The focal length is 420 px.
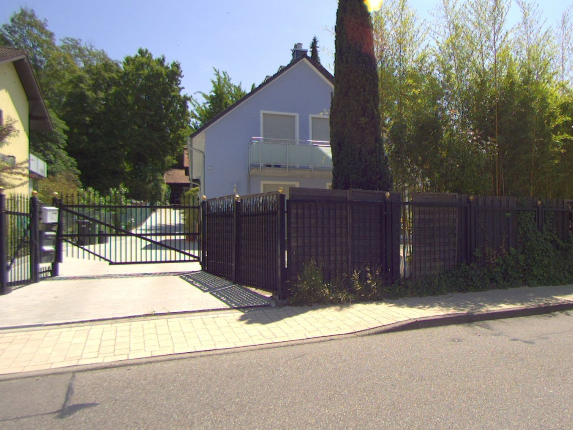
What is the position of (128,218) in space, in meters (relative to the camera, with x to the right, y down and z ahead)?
(-11.13, 0.25, 31.19)

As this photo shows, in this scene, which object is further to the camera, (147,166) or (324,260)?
(147,166)

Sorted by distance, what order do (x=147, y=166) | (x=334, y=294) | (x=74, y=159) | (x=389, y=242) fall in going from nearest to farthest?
(x=334, y=294)
(x=389, y=242)
(x=74, y=159)
(x=147, y=166)

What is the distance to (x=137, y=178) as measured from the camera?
4935cm

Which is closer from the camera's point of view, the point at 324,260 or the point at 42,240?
the point at 324,260

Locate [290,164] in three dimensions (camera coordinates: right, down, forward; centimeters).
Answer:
(21, -205, 1776)

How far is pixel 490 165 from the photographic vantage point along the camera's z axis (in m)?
9.71

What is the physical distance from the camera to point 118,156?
49.3 m

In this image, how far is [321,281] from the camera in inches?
290

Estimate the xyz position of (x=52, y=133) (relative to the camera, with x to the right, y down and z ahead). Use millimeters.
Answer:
(-20432, -6882, 39499)

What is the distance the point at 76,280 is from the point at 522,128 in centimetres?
1038

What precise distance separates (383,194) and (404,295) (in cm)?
191

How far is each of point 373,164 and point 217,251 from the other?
4.07 m

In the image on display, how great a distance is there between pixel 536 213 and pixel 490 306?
4.06 meters

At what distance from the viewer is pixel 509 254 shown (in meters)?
9.08

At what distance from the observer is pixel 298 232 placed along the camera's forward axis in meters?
7.44

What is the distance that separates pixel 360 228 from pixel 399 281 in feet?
4.27

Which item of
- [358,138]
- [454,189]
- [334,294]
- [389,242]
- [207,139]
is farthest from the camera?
[207,139]

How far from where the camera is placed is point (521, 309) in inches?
264

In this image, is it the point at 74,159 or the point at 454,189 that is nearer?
the point at 454,189

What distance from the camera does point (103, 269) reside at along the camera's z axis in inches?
402

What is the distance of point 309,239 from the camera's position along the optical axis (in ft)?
24.5

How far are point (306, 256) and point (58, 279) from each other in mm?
5317
